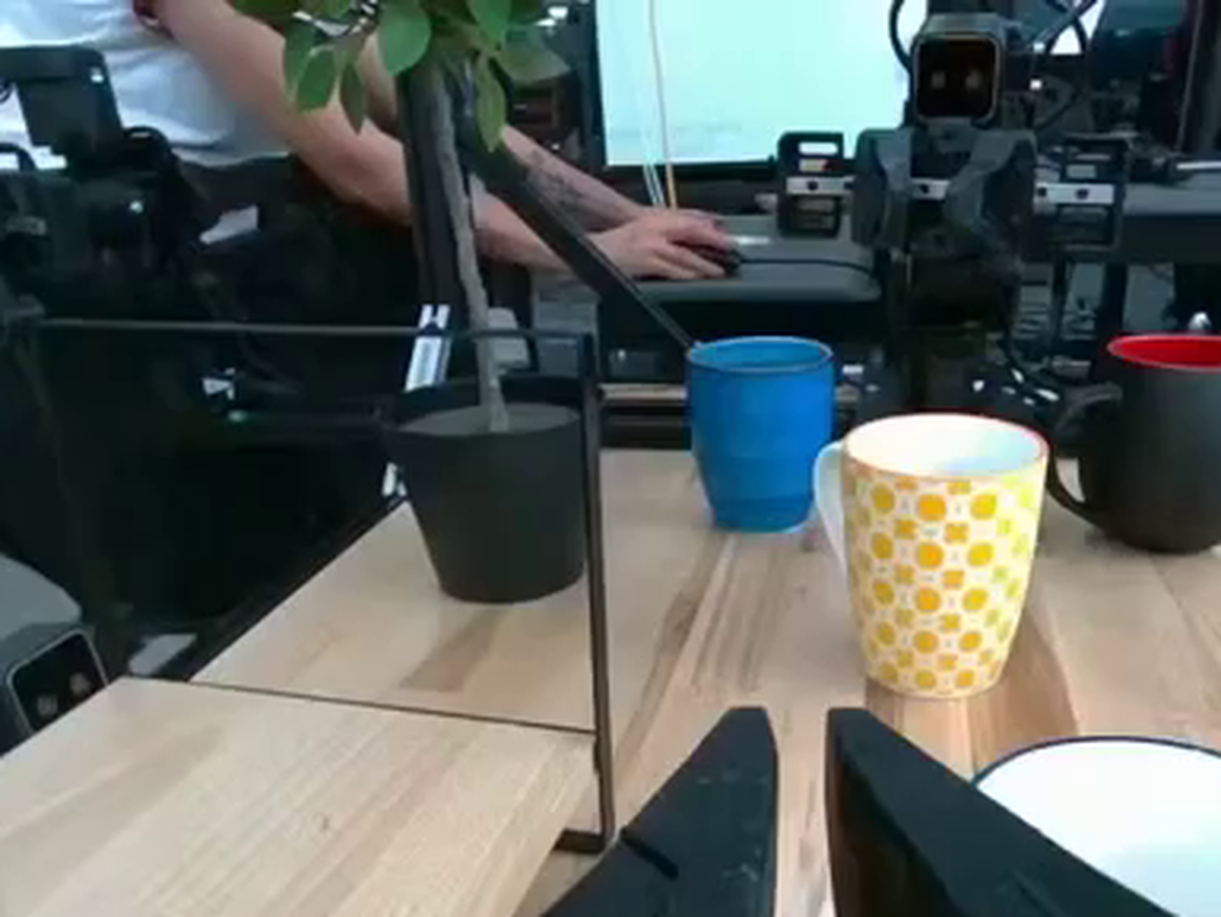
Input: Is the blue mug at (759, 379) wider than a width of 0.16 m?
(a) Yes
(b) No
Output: (b)
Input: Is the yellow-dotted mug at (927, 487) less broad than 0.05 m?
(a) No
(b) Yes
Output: (a)
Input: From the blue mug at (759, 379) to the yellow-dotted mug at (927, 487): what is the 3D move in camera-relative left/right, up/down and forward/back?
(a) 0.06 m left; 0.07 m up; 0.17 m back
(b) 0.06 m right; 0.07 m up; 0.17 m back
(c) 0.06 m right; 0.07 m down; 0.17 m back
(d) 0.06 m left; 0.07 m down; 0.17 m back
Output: (c)
